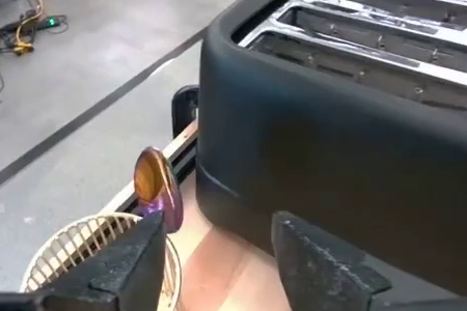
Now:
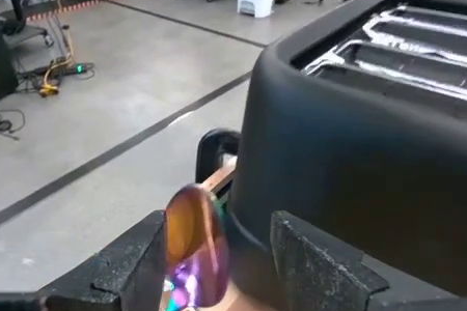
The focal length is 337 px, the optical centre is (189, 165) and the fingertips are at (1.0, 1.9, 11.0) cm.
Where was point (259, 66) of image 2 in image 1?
[206, 39]
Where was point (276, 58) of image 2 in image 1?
[219, 32]
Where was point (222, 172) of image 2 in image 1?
[192, 128]
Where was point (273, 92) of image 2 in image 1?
[218, 65]
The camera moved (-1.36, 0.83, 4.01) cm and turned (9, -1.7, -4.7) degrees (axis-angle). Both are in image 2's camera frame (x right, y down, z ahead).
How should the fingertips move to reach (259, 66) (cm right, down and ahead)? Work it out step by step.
In image 1: (206, 39)
Lens distortion: small
With the camera's turn undone = (206, 39) rotated by (-9, 1.7, 4.7) degrees = (223, 98)
Parallax in x = 223 - 259 = -36 px
Pixels from centre = 223 - 189 = 34 px
Depth = (focal length · move right - pixels from centre · move ahead) / parallax = (337 · (-1.36) - 34 · 4.01) / (-36) = (-458.32 - 136.34) / (-36) = -594.66 / (-36) = 16.5 cm
Right of the camera = (x - centre x) · depth / focal length = (259 - 189) · 16.5 / 337 = 3.4 cm
Down from the camera = (y - centre y) · depth / focal length = (66 - 165) · 16.5 / 337 = -4.8 cm
Offset = (right, down, depth) - fingertips = (3.4, -4.8, 16.5) - (1.0, 1.9, 11.0) = (2.4, -6.7, 5.5) cm
If I closed now, would that point be between the fingertips? no
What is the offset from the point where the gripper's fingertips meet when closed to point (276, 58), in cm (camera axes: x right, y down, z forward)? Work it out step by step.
In image 1: (219, 32)
Lens distortion: small
With the camera's turn undone = (219, 32) rotated by (-9, 1.7, 4.7) degrees = (236, 93)
Parallax in x = 236 - 276 = -40 px
Pixels from centre = 236 - 189 = 47 px
Depth = (focal length · move right - pixels from centre · move ahead) / parallax = (337 · (-1.36) - 47 · 4.01) / (-40) = (-458.32 - 188.47) / (-40) = -646.79 / (-40) = 16.2 cm
Right of the camera = (x - centre x) · depth / focal length = (276 - 189) · 16.2 / 337 = 4.2 cm
Down from the camera = (y - centre y) · depth / focal length = (58 - 165) · 16.2 / 337 = -5.1 cm
Offset = (right, down, depth) - fingertips = (4.2, -5.1, 16.2) - (1.0, 1.9, 11.0) = (3.2, -7.0, 5.2) cm
If I closed now, would that point be between the fingertips? no
